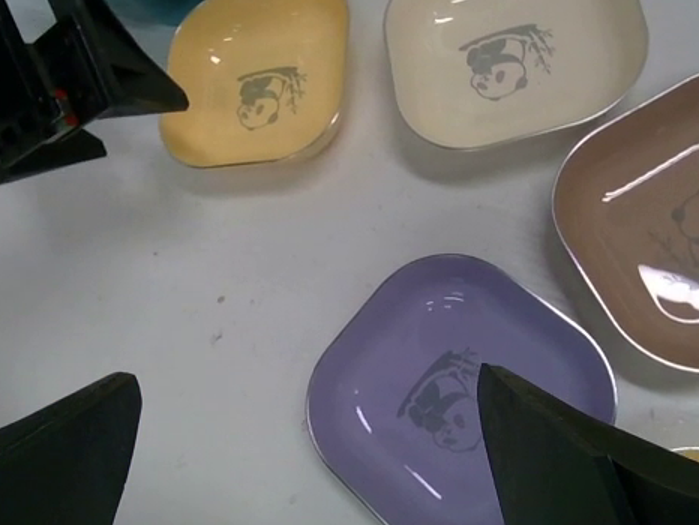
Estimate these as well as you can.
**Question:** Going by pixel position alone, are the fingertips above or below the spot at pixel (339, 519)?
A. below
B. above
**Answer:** B

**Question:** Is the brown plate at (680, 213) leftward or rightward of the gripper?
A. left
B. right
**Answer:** B

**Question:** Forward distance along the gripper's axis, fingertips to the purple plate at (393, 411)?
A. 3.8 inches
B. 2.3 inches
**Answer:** A

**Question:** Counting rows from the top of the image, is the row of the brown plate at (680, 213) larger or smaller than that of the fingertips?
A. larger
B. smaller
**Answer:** B

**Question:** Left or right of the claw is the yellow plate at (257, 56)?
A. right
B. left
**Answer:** B

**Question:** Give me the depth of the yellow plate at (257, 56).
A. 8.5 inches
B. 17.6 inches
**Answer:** B

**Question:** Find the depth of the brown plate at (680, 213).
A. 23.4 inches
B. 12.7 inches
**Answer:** B

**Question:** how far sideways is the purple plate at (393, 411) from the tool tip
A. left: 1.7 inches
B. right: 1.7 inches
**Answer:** B

